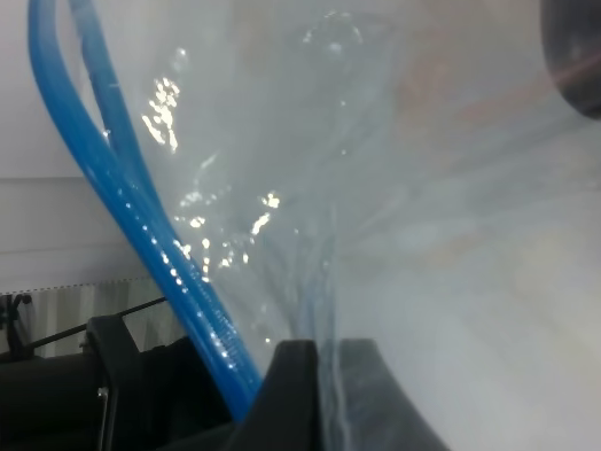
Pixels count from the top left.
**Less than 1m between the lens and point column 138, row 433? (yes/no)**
Yes.

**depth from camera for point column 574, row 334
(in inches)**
It's 9.7in away.

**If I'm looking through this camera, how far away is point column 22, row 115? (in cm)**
The depth is 104.2cm.

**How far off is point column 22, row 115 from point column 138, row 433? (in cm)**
I'd say 58.6cm.

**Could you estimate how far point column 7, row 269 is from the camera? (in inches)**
68.3in or so.

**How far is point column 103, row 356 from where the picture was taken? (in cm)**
It's roughly 65.4cm from the lens.

